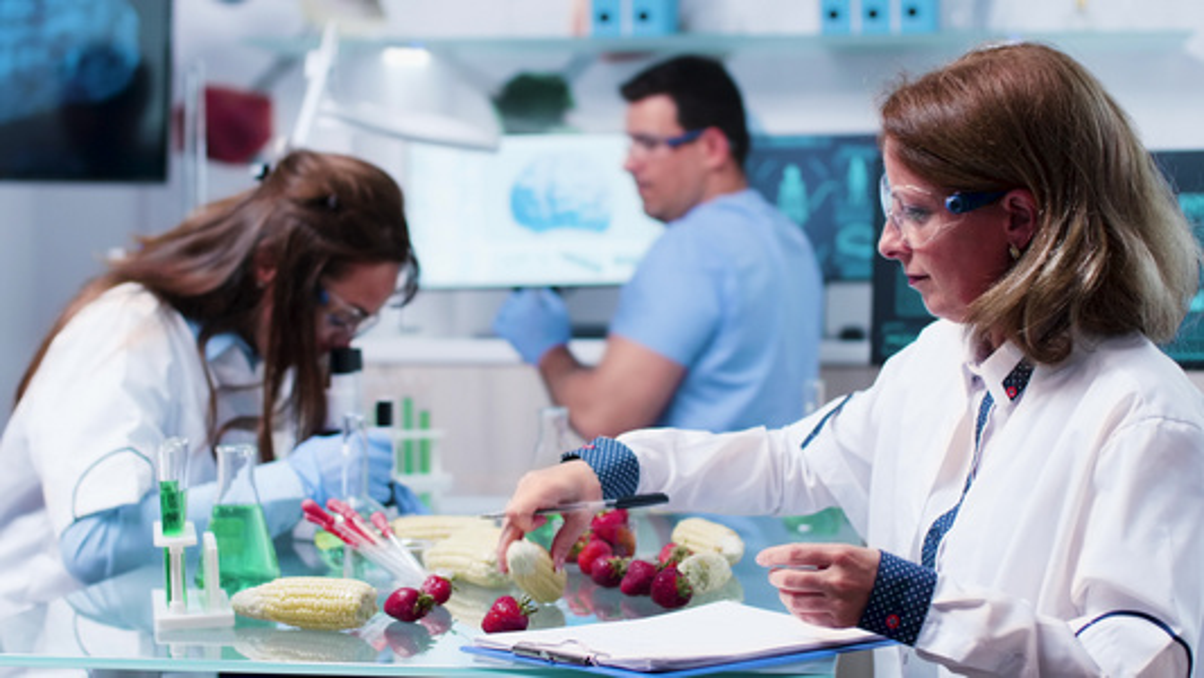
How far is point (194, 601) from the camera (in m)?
1.597
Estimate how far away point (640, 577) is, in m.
1.706
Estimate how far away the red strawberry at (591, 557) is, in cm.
183.3
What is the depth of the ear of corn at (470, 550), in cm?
176.4
